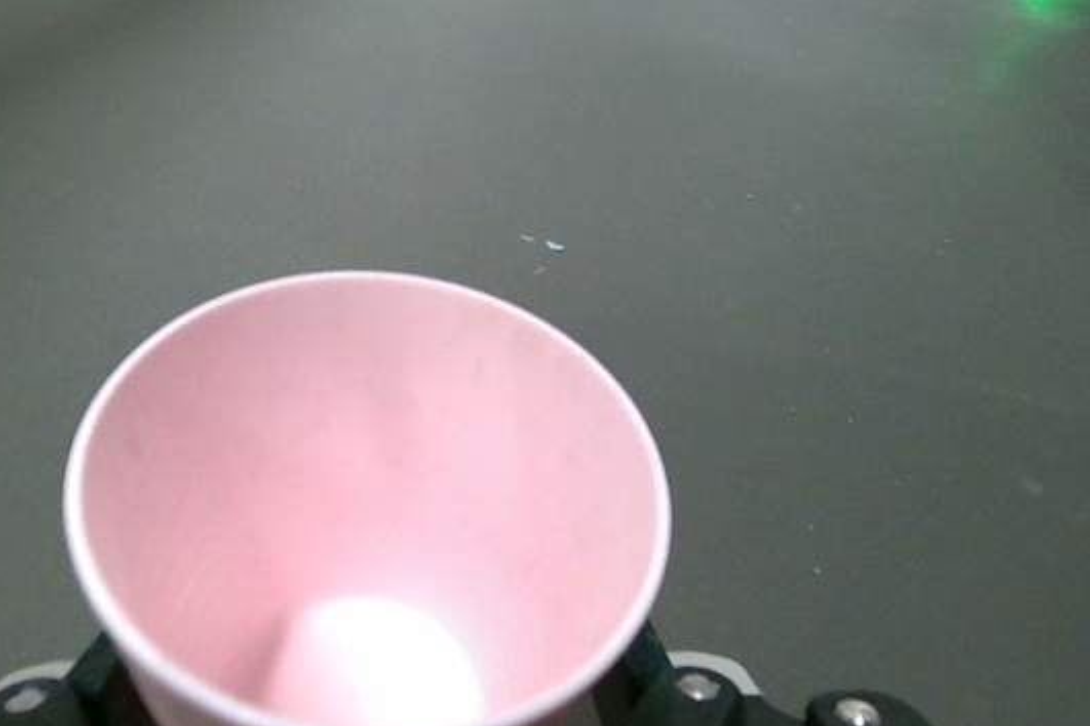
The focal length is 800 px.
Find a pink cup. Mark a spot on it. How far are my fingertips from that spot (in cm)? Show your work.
Where the fingertips would meet: pixel (391, 633), depth ≈ 16.4 cm
Pink cup: pixel (368, 523), depth ≈ 15.9 cm
Forward = object depth - fingertip depth = 15.9 - 16.4 = -0.5 cm
Right of the fingertips ≈ -0.4 cm
Down from the fingertips ≈ -2.4 cm
Straight-line distance = √(forward² + right² + down²) = √((-0.5)² + (-0.4)² + (-2.4)²) = 2.5 cm
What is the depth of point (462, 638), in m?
0.16
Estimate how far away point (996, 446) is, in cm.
24.0
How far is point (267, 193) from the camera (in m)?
0.30
